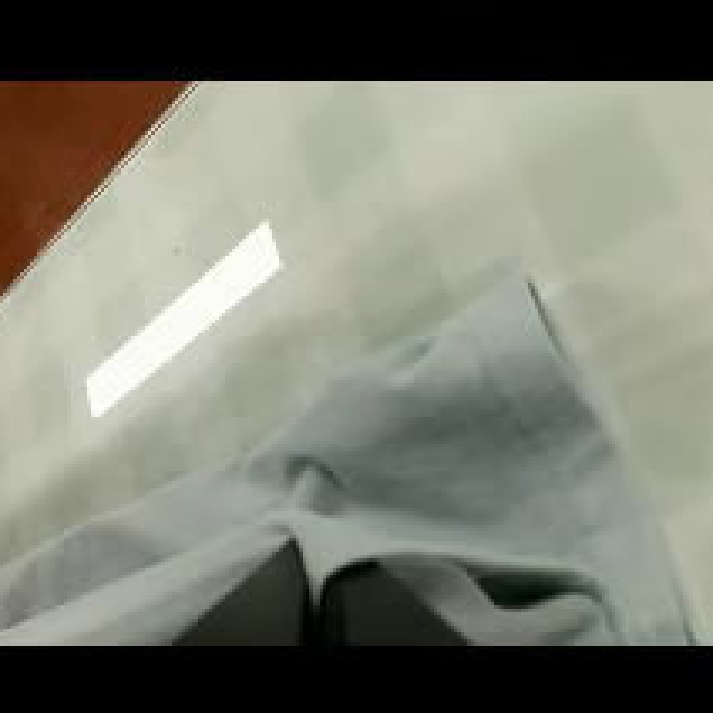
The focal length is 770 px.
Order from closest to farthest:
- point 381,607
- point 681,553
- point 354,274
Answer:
1. point 381,607
2. point 681,553
3. point 354,274

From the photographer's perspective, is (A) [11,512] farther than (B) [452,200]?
Yes

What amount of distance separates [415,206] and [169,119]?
160mm

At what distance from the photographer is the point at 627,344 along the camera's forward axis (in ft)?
0.78

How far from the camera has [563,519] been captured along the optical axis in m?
0.24

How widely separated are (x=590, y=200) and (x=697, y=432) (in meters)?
0.08

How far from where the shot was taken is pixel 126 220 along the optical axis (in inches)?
15.82

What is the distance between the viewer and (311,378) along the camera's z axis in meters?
0.32

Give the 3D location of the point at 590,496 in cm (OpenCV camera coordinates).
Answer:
(7.1, 4.3, 23.7)

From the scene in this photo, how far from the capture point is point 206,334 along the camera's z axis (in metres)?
0.36

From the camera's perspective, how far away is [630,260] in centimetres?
24.0

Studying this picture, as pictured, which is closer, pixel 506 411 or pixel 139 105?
pixel 506 411

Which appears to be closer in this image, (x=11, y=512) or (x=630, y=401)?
(x=630, y=401)

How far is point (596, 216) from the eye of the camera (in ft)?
0.82

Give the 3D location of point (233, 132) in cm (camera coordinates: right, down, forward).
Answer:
(-5.6, -10.2, 35.6)

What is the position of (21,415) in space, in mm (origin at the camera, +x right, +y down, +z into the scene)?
(-201, 35, 452)

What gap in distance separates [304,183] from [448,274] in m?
0.08

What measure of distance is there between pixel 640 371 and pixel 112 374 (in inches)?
10.59

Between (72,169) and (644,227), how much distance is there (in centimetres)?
29.9

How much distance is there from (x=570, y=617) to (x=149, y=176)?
28.8cm

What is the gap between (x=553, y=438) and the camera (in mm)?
245

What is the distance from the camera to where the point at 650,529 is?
227 mm

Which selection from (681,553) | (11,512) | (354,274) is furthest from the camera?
(11,512)
